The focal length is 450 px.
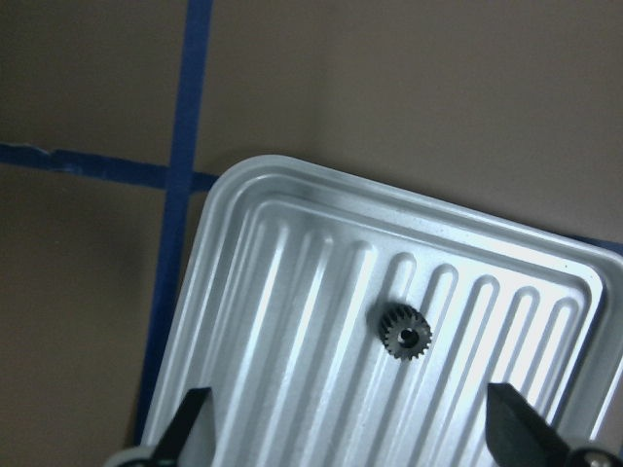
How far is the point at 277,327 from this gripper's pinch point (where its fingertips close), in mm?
53

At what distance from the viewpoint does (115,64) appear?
183mm

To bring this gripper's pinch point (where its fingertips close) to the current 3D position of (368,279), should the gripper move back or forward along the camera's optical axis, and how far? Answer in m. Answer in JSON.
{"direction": "forward", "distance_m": 0.042}

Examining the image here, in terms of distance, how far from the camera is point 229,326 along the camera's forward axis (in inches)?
7.90

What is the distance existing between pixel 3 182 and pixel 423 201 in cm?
17.6

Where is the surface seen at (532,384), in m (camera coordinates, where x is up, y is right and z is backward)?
(-0.072, 0.104, -0.215)

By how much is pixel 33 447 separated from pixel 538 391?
23.7 centimetres

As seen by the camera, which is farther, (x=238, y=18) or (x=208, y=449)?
(x=238, y=18)

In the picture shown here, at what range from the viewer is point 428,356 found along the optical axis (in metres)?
0.21

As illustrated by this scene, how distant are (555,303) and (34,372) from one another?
0.24m

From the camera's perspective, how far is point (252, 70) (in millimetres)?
186

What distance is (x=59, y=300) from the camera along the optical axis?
196 millimetres

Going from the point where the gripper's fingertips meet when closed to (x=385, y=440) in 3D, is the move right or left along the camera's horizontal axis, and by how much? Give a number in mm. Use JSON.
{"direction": "right", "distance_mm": 23}

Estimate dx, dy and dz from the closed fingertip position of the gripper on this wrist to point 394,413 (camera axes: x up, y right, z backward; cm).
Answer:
(-2.7, 2.6, -5.2)

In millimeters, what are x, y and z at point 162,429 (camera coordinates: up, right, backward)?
(-88, -68, -202)

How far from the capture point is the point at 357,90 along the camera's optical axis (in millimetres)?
190

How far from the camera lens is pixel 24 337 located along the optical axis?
198mm

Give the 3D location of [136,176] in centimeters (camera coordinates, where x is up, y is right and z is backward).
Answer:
(2.4, -7.4, -19.0)

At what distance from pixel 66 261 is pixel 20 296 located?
0.03 meters

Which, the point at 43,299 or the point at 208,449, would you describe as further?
the point at 43,299

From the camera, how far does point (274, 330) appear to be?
0.20m

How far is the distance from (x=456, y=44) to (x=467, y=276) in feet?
0.33

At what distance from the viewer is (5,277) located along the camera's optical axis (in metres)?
0.19

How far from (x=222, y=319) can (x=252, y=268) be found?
0.088 feet
